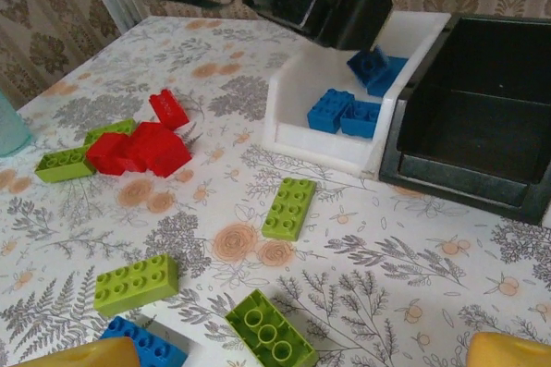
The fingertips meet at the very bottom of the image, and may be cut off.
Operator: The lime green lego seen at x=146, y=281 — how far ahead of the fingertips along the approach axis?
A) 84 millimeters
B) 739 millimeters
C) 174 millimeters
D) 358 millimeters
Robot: C)
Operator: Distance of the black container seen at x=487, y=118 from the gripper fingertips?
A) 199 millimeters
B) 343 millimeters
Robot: B)
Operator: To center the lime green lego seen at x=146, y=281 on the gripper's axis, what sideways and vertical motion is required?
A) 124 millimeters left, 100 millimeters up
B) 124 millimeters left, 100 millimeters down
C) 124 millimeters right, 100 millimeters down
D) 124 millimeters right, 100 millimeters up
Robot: B)
